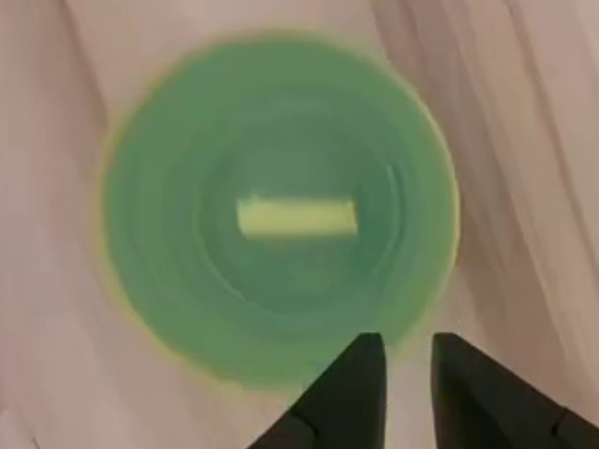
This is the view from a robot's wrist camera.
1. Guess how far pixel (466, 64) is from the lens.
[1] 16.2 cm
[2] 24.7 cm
2
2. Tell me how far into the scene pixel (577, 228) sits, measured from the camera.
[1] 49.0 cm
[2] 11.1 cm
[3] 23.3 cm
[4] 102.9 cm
3
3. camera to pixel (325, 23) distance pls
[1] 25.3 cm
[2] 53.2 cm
1
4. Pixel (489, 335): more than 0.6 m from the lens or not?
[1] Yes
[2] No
2
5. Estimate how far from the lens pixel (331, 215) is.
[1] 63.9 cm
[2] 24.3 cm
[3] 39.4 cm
2
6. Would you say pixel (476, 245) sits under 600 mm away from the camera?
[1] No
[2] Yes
2
